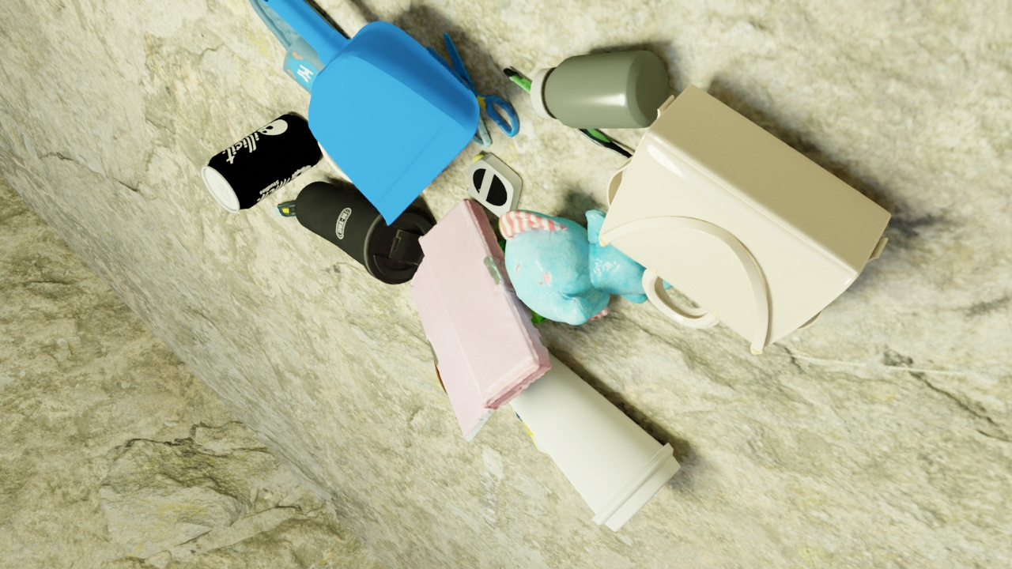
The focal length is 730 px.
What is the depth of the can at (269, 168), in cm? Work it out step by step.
Edges: (210, 193), (311, 131)
Physical span across the view ≈ 16.0 cm
Span in the image = √((311 - 210)² + (193 - 131)²) = 119 px
Depth = focal length · physical span / span in the image = 730 · 16.0 / 119 = 98.2 cm
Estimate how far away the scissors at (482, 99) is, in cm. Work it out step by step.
Edges: (431, 47), (482, 146)
Physical span across the view ≈ 11.3 cm
Span in the image = √((482 - 431)² + (146 - 47)²) = 111 px
Depth = focal length · physical span / span in the image = 730 · 11.3 / 111 = 74.3 cm
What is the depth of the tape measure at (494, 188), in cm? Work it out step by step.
Edges: (468, 167), (518, 205)
Physical span across the view ≈ 6.8 cm
Span in the image = √((518 - 468)² + (205 - 167)²) = 63 px
Depth = focal length · physical span / span in the image = 730 · 6.8 / 63 = 78.8 cm
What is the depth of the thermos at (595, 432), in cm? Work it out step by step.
Edges: (531, 383), (648, 500)
Physical span across the view ≈ 20.6 cm
Span in the image = √((648 - 531)² + (500 - 383)²) = 165 px
Depth = focal length · physical span / span in the image = 730 · 20.6 / 165 = 91.1 cm
